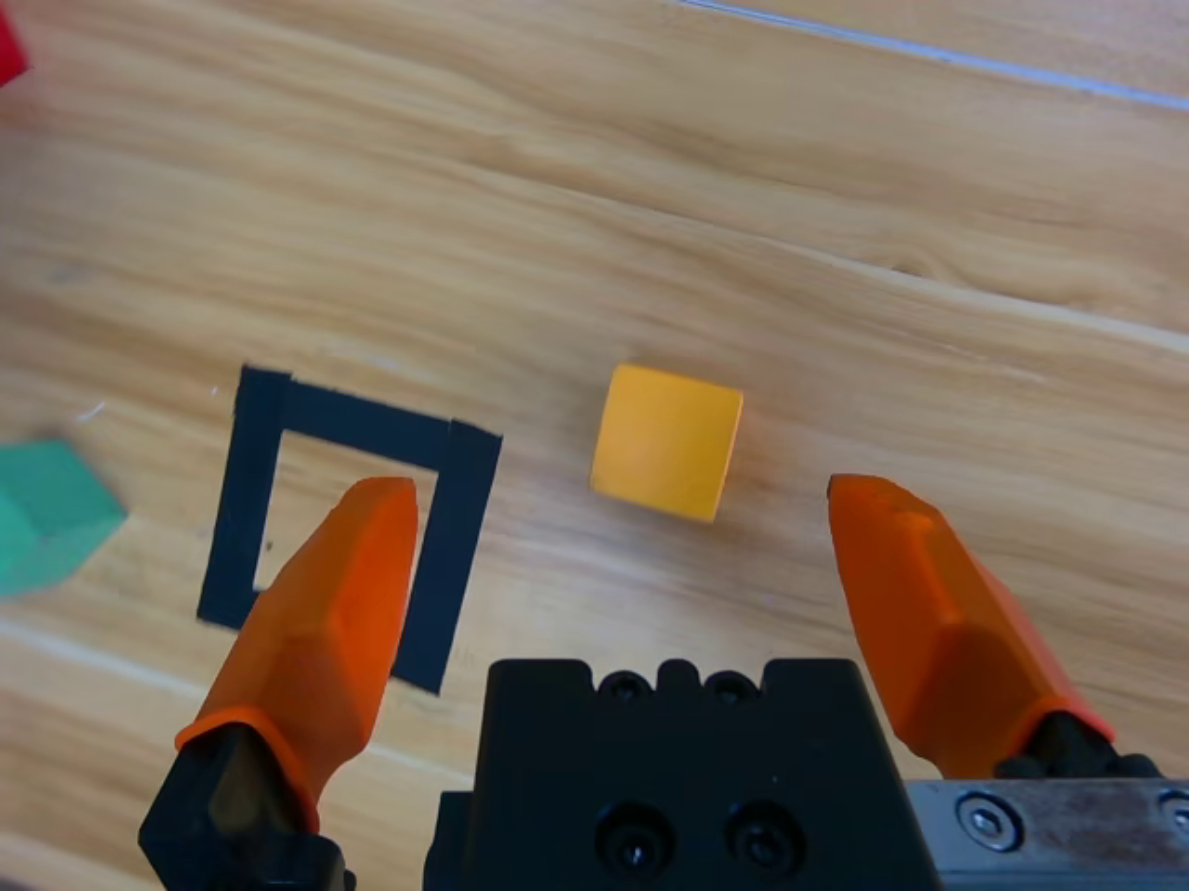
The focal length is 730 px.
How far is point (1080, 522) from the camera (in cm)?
23.7
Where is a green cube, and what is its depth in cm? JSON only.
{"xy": [60, 511], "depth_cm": 25.8}
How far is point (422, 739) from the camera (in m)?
0.278
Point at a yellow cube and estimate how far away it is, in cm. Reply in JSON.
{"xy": [666, 435], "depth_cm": 21.3}
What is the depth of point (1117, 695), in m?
0.242
